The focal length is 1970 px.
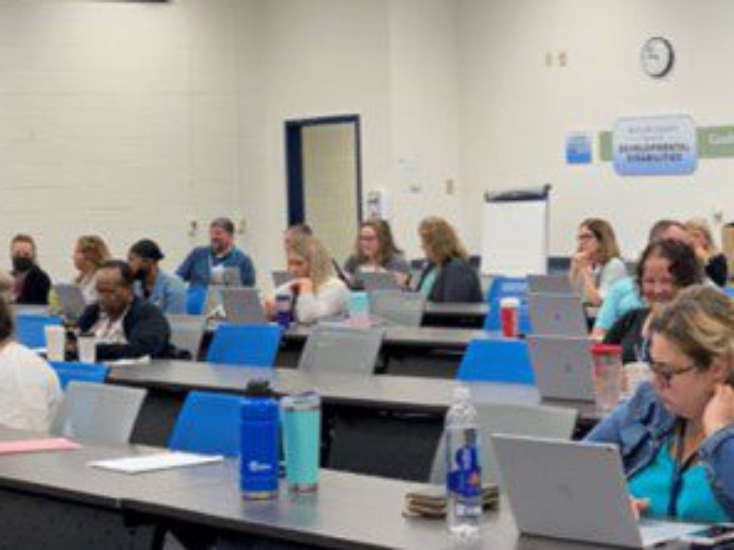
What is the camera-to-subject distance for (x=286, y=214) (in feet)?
58.6

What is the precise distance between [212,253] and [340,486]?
1092 centimetres

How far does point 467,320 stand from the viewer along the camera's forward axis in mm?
10911

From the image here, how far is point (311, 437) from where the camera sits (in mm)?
4395

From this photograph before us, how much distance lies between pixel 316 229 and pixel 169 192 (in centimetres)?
130

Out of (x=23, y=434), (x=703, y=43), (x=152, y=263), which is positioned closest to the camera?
(x=23, y=434)

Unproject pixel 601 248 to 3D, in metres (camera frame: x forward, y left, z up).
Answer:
(10.51, -1.25, 0.14)

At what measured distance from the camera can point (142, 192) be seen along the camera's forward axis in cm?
1713

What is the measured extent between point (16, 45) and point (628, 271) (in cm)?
758

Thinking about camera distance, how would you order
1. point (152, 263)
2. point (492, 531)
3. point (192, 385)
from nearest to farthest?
point (492, 531), point (192, 385), point (152, 263)

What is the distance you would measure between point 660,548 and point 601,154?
11836mm

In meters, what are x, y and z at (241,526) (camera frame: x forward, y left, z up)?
(4.07, 0.25, -0.51)

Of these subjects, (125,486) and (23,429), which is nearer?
(125,486)

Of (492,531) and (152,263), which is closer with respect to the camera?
(492,531)

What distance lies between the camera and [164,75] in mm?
17691

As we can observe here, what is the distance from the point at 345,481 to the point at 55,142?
12682 mm

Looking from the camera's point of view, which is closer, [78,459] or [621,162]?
[78,459]

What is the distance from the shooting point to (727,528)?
3652 mm

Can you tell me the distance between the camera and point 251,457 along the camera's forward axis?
4301mm

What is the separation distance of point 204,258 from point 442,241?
4.29 metres

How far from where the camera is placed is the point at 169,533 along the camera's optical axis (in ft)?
14.6

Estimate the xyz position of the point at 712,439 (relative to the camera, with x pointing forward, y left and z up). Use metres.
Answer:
(3.81, -0.67, -0.32)

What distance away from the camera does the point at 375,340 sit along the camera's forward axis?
7.69 m
